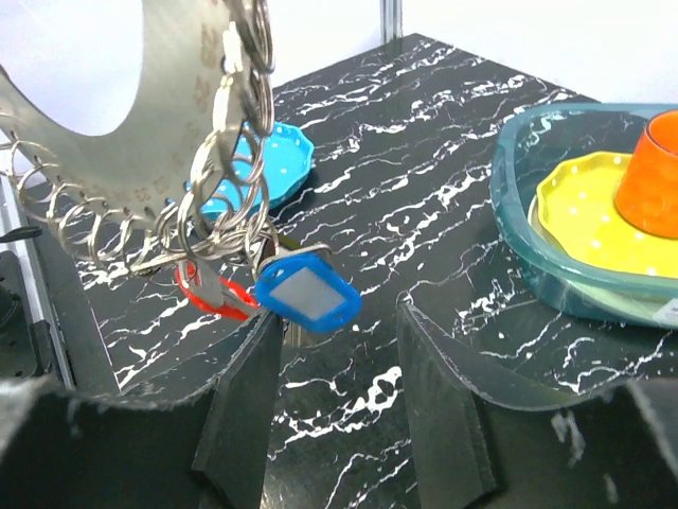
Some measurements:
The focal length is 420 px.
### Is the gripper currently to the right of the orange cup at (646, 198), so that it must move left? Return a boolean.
false

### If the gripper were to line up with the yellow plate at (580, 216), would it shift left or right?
Right, that's it.

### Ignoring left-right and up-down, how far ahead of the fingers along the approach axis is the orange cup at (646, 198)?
198 mm along the approach axis.

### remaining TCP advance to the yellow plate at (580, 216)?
About 215 mm, forward only.

